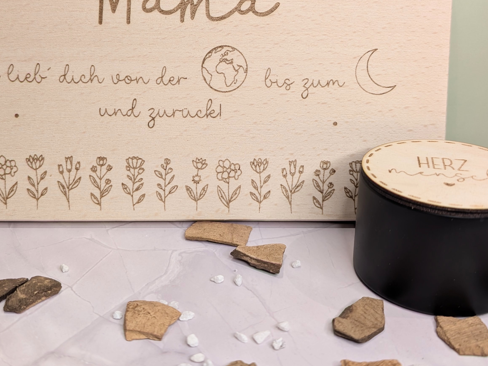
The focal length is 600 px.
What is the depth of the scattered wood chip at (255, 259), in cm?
24.9
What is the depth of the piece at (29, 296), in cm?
22.4
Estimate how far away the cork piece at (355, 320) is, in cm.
21.3
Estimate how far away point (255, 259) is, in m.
0.246
